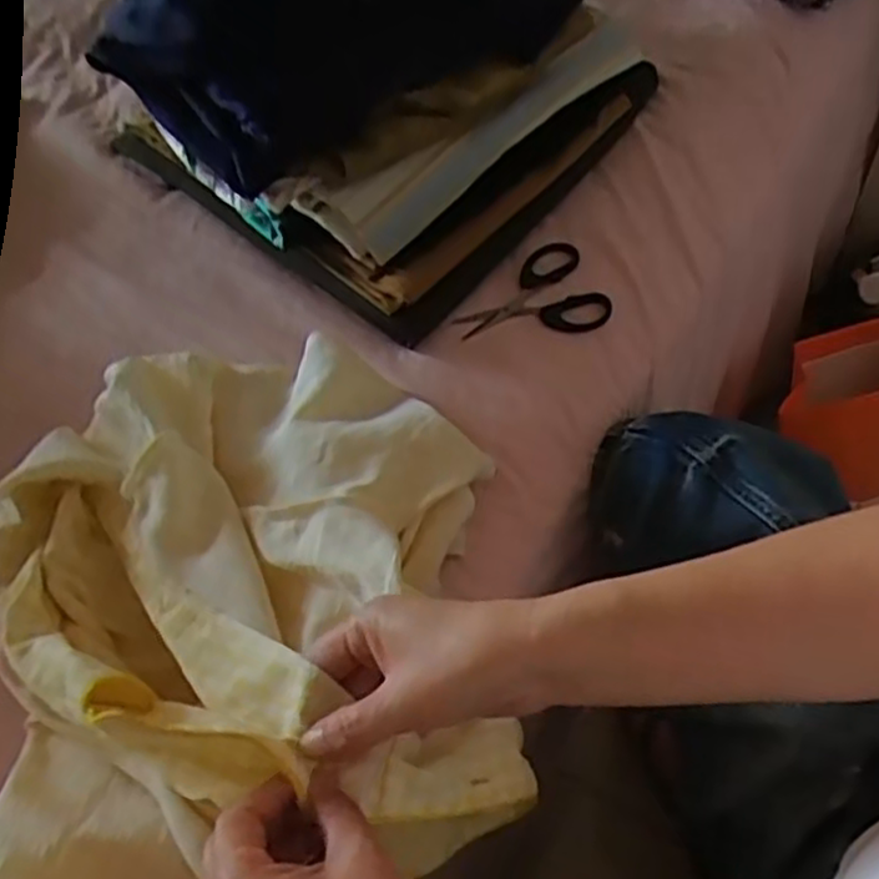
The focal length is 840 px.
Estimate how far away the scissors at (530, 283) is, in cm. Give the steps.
Edge pixels: (454, 318), (610, 318)
Actual size across the view ≈ 10.6 cm
Size in pixels = 610 - 454 = 156 px
Depth = focal length · actual size / size in pixels = 840 · 10.6 / 156 = 57.1 cm
